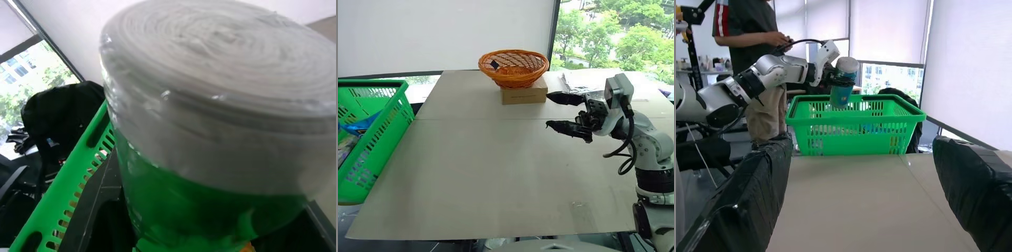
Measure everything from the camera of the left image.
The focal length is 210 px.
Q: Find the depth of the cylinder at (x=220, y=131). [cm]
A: 4.7cm
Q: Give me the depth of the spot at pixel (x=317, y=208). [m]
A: 0.064m
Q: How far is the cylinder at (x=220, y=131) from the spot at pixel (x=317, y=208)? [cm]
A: 4.6cm
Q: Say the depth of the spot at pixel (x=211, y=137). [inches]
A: 1.8in
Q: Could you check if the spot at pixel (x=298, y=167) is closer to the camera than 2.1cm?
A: No
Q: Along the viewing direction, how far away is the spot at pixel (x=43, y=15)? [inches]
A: 34.5in
